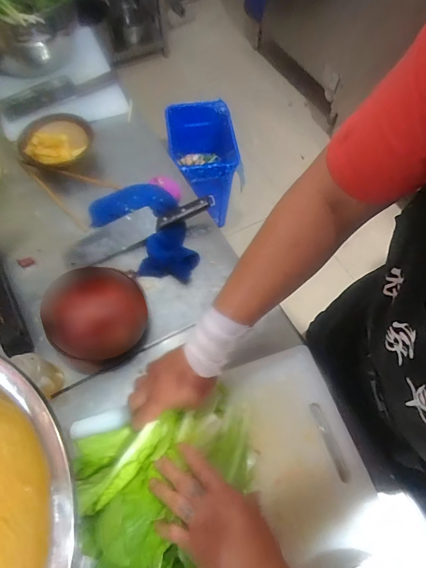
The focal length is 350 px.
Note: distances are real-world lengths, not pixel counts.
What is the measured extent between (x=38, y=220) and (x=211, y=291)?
1.301ft

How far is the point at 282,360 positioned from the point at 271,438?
4.80 inches

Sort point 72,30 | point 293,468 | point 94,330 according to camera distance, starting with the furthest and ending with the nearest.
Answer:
point 72,30, point 94,330, point 293,468

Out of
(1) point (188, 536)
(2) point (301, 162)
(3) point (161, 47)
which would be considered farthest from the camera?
(3) point (161, 47)

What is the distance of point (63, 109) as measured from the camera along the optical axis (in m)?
0.87

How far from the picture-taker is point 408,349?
0.32 meters

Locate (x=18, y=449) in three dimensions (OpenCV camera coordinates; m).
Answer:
(-0.237, 0.202, 0.431)

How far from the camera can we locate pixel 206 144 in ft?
4.87

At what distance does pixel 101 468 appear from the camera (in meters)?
0.48

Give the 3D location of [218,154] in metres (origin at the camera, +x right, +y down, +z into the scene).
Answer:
(0.022, -0.547, 1.495)

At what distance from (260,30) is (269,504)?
7.769 feet

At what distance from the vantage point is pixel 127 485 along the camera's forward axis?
1.469 ft

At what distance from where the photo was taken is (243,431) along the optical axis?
0.54 meters

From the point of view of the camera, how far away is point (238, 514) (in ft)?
1.33

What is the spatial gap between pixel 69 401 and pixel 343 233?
18.99 inches

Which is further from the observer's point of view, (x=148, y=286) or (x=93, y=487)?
(x=148, y=286)

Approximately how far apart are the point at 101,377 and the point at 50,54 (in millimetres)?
862

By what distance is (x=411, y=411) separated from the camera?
0.33m

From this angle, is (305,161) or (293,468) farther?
(305,161)

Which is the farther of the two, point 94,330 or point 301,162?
point 301,162

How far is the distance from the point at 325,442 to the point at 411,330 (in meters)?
0.29

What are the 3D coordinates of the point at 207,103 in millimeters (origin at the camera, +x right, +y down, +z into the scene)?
(-21, -717, 1405)

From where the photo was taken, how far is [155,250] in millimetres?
681
